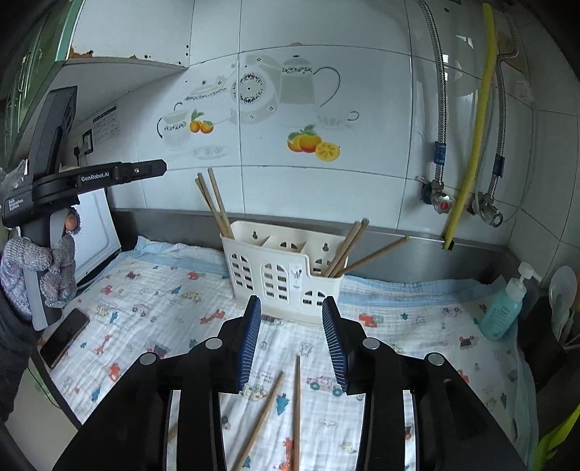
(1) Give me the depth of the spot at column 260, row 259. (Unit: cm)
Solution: I'd estimate 32.3 cm.
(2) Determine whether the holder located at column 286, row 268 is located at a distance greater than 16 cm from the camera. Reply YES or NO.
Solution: YES.
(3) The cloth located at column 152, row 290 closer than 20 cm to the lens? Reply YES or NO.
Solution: NO.
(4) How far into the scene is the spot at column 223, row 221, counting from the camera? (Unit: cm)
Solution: Around 34.0 cm.
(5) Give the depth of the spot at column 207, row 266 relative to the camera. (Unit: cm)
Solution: The spot at column 207, row 266 sits about 49.9 cm away.
